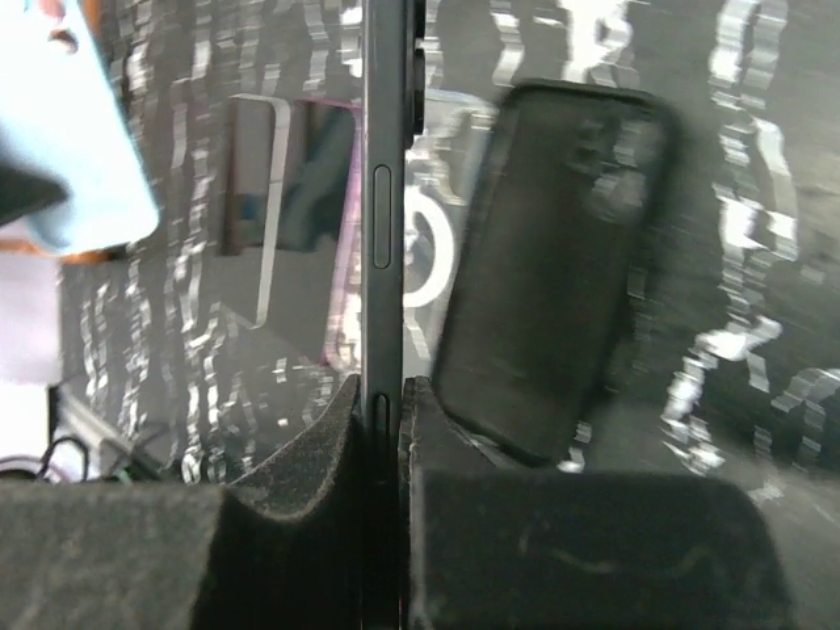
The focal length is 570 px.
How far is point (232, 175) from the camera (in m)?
0.40
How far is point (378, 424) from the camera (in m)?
0.11
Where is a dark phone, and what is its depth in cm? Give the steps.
Pixel: (574, 173)
Opposite edges: (501, 445), (595, 88)
Size in the image = √((595 - 501)² + (445 - 88)²) = 369 px
Real size ≈ 15.0 cm
Distance = focal length · real size / size in the image = 570 · 15.0 / 369 = 23.2 cm
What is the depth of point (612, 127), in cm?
20.9
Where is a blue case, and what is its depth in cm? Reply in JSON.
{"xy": [29, 84], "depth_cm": 31.9}
